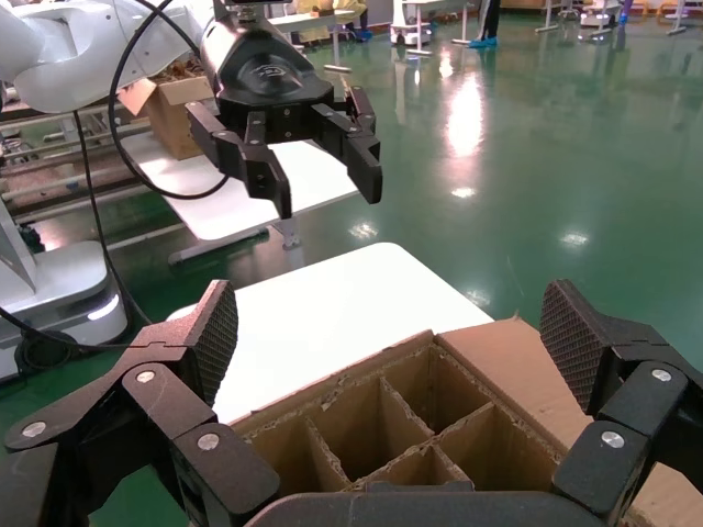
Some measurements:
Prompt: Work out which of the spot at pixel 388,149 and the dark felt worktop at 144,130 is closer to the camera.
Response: not in this picture

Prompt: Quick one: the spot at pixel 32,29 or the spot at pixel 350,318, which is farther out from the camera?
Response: spot at pixel 350,318

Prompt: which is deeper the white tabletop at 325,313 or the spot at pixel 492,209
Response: spot at pixel 492,209

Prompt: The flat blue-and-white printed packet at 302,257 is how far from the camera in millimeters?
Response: can't see any flat blue-and-white printed packet

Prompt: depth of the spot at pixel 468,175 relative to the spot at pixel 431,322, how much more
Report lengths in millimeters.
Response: 2405

